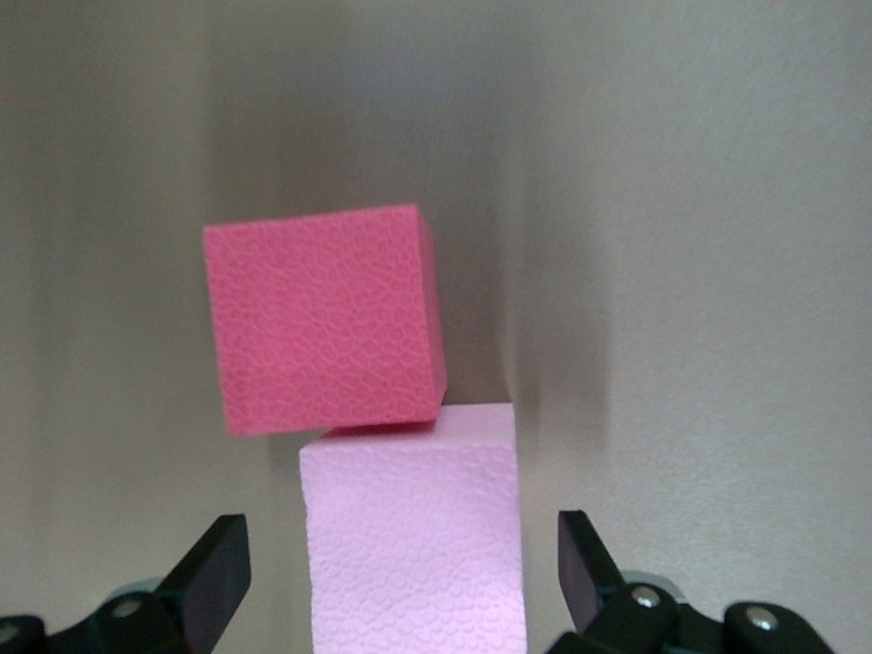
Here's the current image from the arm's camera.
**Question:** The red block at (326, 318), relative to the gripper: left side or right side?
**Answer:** left

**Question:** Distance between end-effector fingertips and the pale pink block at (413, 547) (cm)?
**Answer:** 2.4

